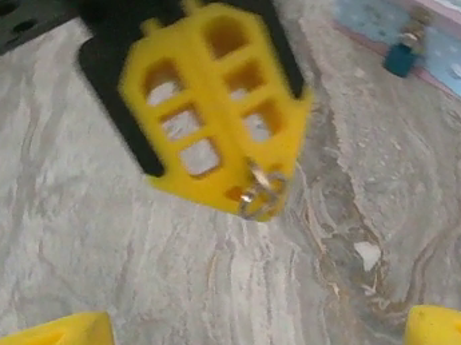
Would the light-blue box @ (453, 3) mostly fit inside a crop of the image's left half?
(A) no
(B) yes
Answer: (A) no
Would at least one of these be false in the camera view: 'the small blue padlock @ (402, 58) is right of the gripper', 'the gripper is left of the small blue padlock @ (402, 58)'?
(A) no
(B) yes
Answer: (A) no
